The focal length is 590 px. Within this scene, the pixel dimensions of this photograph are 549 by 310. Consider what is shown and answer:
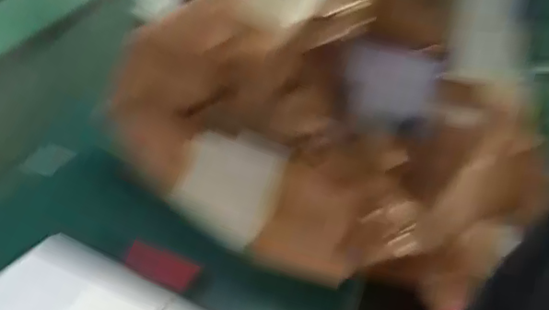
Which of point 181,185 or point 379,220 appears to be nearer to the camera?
point 379,220

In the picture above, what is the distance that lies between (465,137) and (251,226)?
1.011ft

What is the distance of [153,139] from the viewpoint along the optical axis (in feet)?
2.149

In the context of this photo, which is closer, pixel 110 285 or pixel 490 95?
pixel 110 285

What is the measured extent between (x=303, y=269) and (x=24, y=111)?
642 millimetres

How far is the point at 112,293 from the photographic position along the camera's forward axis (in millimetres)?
562

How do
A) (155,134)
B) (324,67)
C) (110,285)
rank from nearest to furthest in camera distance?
(110,285), (155,134), (324,67)

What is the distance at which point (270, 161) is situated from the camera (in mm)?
629

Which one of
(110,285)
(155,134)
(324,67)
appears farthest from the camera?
(324,67)

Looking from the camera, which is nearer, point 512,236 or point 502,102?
point 512,236

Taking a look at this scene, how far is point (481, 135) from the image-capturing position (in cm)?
74.0

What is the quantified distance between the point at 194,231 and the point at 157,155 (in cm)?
9.7

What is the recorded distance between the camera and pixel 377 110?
805mm

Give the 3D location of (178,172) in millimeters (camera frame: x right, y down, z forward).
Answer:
(-107, 19, 653)

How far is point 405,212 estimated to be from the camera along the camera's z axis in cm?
59.1

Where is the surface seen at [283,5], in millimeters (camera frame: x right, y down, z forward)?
(9, -156, 617)

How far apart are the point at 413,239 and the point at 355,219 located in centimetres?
6.0

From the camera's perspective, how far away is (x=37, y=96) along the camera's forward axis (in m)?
0.998

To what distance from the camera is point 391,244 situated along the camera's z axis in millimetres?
582

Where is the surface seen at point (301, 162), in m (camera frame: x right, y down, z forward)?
(0.028, 0.008, 0.608)

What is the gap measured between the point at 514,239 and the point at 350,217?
167mm

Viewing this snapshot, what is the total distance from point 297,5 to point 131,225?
31.3cm

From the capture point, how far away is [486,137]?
2.412ft
